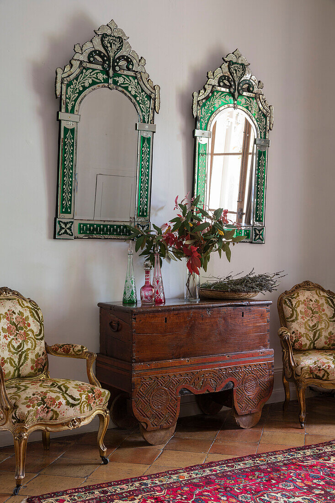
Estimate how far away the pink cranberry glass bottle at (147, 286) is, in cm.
343.2
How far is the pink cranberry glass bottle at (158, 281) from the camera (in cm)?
345.9
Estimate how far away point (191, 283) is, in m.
3.660
